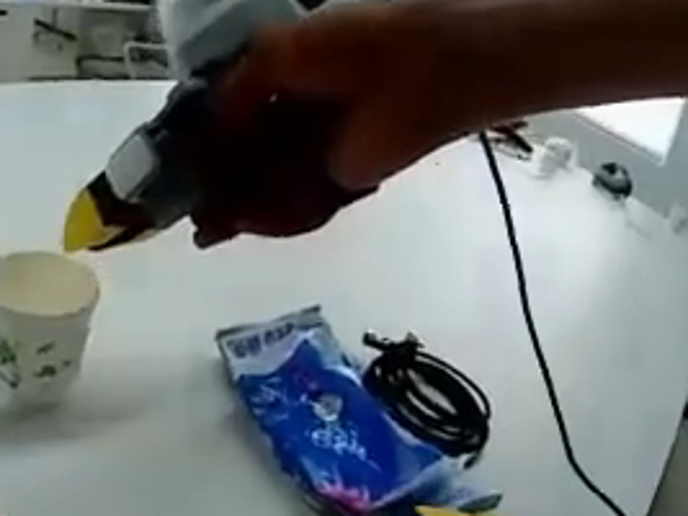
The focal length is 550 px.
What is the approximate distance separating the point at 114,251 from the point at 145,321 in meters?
0.108

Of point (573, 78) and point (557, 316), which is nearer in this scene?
point (573, 78)

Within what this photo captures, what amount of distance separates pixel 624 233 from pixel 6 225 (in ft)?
4.106

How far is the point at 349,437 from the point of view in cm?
32.9

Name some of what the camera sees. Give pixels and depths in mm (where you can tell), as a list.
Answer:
- coiled black cable (426, 393)
- blue snack packet (313, 419): 338 mm

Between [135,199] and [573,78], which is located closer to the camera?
[573,78]

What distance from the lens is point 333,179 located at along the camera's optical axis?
0.780 feet

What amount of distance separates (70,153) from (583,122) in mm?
2351

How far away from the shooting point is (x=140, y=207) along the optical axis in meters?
0.256

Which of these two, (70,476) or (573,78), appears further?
(70,476)

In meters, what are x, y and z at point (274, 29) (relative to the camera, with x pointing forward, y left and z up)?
(0.221, 0.026, 0.099)

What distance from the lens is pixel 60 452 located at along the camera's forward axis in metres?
0.268

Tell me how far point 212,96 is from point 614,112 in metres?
2.555

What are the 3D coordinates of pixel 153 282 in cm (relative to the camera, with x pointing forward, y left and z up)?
(45.0, 16.4, -2.1)

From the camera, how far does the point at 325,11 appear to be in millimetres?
209

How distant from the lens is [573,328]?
2.104ft

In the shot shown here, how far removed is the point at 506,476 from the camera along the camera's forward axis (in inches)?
14.91

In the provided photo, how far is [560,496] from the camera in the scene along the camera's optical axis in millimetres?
374
